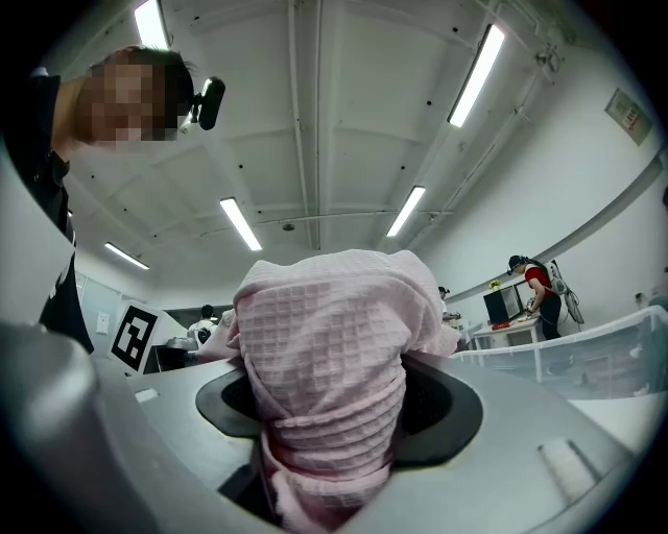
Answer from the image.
Compute the norm of the vector from the surface at (x=389, y=171) to the surface at (x=346, y=193).
=> The 3D distance between the surface at (x=389, y=171) and the surface at (x=346, y=193) comes to 0.79 meters.
How far would I have to move to get from the surface at (x=200, y=194) to the surface at (x=214, y=293) in a straight line?
=> In the real scene, the surface at (x=200, y=194) and the surface at (x=214, y=293) are separated by 2.12 meters, point to point.
Please report the distance between the lens and the surface at (x=473, y=198).
=> From where the picture was taken, the surface at (x=473, y=198) is about 2.09 meters away.
What depth does the camera see the surface at (x=389, y=171) at?
=> The range from the camera to the surface at (x=389, y=171) is 2.15 meters.
Estimate the distance between the camera and the surface at (x=214, y=293).
=> The surface at (x=214, y=293) sits 3.02 meters from the camera.
